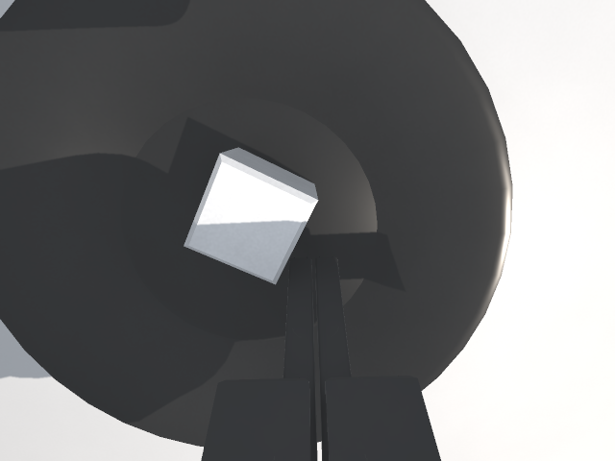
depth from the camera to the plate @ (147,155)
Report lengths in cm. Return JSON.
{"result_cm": 9.1}
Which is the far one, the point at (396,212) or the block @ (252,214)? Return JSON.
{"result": "point at (396,212)"}
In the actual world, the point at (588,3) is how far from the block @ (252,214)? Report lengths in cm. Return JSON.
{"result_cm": 10.7}
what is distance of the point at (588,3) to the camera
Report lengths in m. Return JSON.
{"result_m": 0.084}
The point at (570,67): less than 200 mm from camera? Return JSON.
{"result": true}
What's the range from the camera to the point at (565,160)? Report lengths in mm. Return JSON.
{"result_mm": 98}
